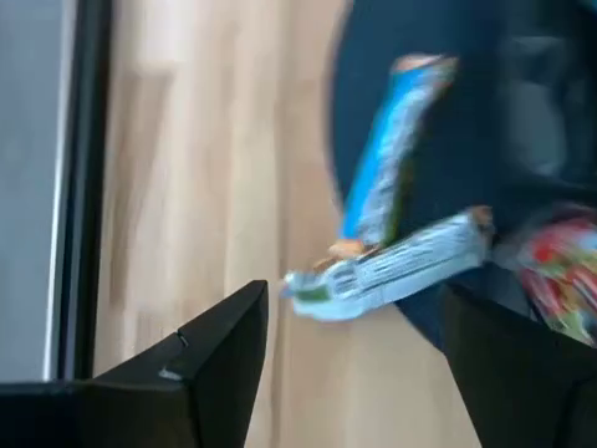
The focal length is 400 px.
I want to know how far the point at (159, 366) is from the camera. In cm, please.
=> 6.3 centimeters
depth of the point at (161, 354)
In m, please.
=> 0.068 meters
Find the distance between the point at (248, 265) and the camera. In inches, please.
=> 10.7 inches
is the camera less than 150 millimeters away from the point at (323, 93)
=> no
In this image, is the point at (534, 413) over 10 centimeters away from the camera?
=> no
